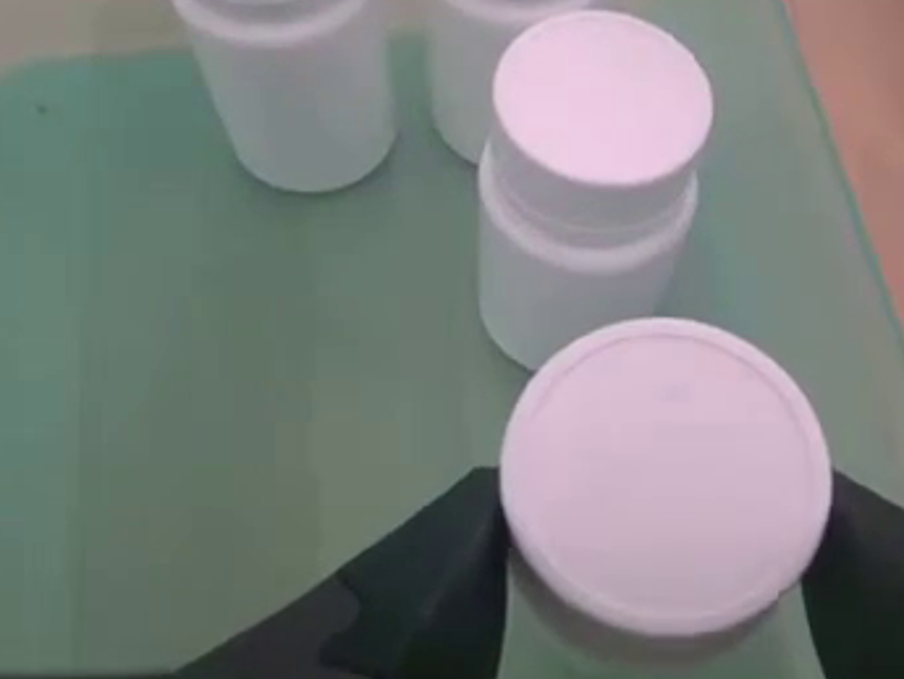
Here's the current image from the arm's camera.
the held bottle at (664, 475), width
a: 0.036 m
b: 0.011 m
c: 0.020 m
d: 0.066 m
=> a
